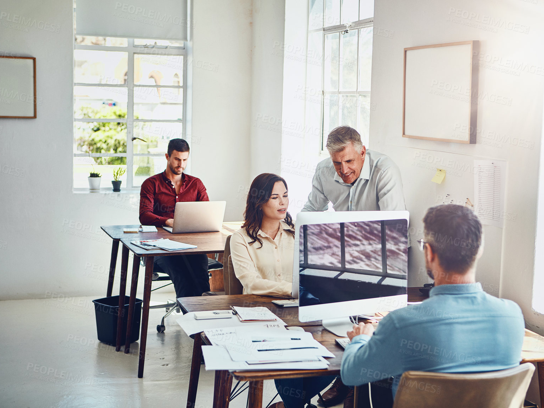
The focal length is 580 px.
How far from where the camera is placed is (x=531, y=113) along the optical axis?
2.44 meters

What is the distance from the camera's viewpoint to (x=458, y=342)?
1652 mm

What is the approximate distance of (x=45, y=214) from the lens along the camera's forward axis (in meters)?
5.29

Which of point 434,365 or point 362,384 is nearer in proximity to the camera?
point 434,365

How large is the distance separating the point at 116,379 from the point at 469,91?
271 centimetres

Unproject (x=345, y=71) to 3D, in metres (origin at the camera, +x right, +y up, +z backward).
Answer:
(0.58, 1.04, -4.54)

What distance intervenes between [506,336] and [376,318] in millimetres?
793

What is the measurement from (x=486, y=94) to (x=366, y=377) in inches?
61.8

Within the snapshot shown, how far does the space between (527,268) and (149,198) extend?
309 cm

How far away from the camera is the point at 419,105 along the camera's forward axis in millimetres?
3205

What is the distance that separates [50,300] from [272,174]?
10.8 ft

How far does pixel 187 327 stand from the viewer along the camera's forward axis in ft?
7.37

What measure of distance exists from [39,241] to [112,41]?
199cm

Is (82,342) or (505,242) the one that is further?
(82,342)

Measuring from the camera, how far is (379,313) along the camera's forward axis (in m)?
2.53

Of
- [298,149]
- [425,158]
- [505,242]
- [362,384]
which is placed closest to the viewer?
[362,384]

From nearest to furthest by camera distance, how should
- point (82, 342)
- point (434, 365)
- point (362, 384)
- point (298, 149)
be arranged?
point (434, 365), point (362, 384), point (82, 342), point (298, 149)

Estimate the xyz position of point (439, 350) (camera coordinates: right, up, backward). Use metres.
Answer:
(0.48, -0.42, -1.64)

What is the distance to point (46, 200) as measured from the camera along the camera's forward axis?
527 centimetres

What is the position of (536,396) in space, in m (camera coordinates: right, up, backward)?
(1.12, -0.82, -2.43)

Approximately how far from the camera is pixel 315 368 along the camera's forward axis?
6.17 feet

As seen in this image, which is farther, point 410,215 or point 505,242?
point 410,215

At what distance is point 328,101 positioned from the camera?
4831 millimetres
